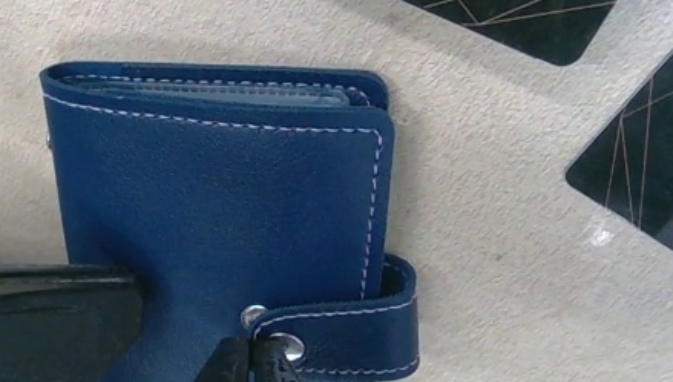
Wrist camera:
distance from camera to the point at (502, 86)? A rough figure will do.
Close to 0.13 metres.
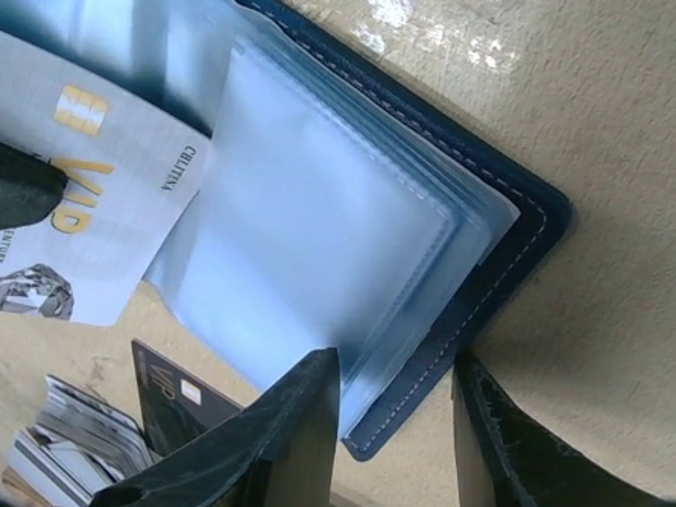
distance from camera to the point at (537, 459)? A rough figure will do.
Close to 0.08 metres.
